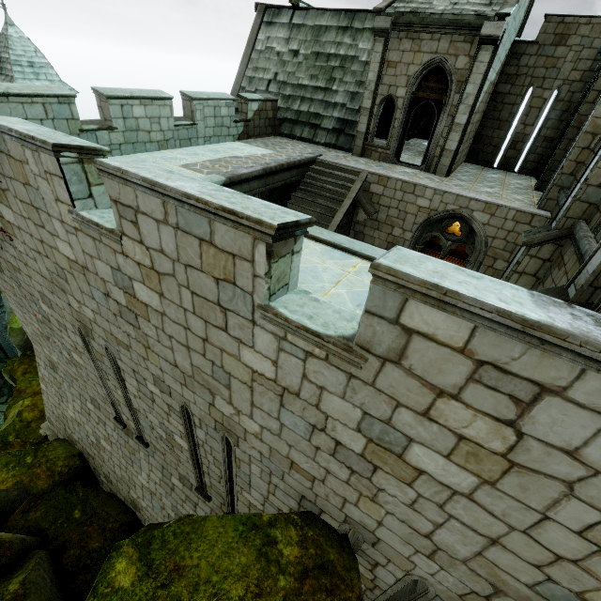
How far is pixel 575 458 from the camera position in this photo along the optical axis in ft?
6.39

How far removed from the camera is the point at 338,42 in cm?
1488

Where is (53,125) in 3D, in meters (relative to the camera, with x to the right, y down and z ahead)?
(-6.61, -4.69, 8.05)

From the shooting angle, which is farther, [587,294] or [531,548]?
[587,294]

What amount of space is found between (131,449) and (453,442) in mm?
9489

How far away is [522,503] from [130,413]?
8.07m

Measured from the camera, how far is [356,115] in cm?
1445

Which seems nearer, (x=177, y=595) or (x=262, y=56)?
(x=177, y=595)

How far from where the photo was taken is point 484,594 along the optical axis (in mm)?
3164

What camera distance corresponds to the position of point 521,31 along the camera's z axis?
13469mm

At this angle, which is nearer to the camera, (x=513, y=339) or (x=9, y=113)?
(x=513, y=339)

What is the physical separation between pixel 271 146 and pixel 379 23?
590cm

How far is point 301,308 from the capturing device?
117 inches

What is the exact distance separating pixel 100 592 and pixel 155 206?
3.87m

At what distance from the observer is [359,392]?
2744 millimetres

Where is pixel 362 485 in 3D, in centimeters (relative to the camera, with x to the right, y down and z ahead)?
(71, 210, 343)

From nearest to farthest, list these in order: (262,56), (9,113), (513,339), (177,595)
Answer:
(513,339) → (177,595) → (9,113) → (262,56)

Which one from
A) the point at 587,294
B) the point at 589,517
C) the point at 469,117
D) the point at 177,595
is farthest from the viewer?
the point at 469,117

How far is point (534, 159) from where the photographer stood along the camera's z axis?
565 inches

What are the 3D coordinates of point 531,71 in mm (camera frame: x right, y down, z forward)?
(10051, -9969, 13102)

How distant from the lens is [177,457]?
7.17 meters

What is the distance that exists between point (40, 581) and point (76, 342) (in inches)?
255

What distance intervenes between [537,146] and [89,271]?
18492 mm
